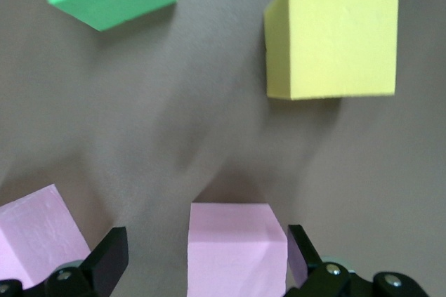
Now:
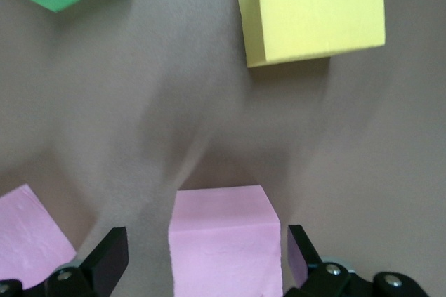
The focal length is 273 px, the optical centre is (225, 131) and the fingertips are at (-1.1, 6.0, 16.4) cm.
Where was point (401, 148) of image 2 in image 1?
[400, 182]
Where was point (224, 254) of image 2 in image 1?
[235, 266]
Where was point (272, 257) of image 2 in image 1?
[279, 272]
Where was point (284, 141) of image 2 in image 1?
[293, 165]
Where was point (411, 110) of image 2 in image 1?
[412, 149]
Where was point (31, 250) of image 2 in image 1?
[55, 246]
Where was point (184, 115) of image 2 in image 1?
[205, 134]
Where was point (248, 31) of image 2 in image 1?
[273, 67]
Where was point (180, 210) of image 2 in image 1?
[195, 222]
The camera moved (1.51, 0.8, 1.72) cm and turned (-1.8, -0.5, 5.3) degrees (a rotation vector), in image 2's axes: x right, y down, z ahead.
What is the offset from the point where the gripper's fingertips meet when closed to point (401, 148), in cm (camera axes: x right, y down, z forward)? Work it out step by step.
Match in image 1: (400, 182)
Lens distortion: small
With the camera's turn undone = (400, 182) rotated by (1.8, 0.5, -5.3) degrees = (406, 157)
Parallax in y = 157 - 148 = 9 px, too small to triangulate
Estimated depth ≈ 20.6 cm
Right of the camera = (x - centre x) * depth / focal length = (401 - 225) * 20.6 / 273 = 13.3 cm
Down from the camera = (y - centre y) * depth / focal length = (148 - 131) * 20.6 / 273 = 1.3 cm
Offset = (right, down, depth) - fingertips = (13.3, 1.3, 20.6) - (-1.1, 6.0, 16.4) = (14.4, -4.7, 4.2) cm
Between the fingers? no
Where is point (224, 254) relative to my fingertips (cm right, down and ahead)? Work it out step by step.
Match in image 1: (235, 266)
Lens distortion: small
With the camera's turn undone = (235, 266) rotated by (1.8, 0.5, -5.3) degrees = (249, 254)
Parallax in x = 249 - 224 = 25 px
Pixels from centre = 249 - 225 = 24 px
Depth = (focal length * move right - pixels from centre * move ahead) / parallax = (273 * 1.51 - 24 * 1.72) / 25 = (412.23 - 41.28) / 25 = 370.95 / 25 = 14.8 cm
Right of the camera = (x - centre x) * depth / focal length = (224 - 225) * 14.8 / 273 = -0.1 cm
Down from the camera = (y - centre y) * depth / focal length = (254 - 131) * 14.8 / 273 = 6.7 cm
Offset = (right, down, depth) - fingertips = (-0.1, 6.7, 14.8) - (-1.1, 6.0, 16.4) = (1.0, 0.7, -1.6) cm
Between the fingers? yes
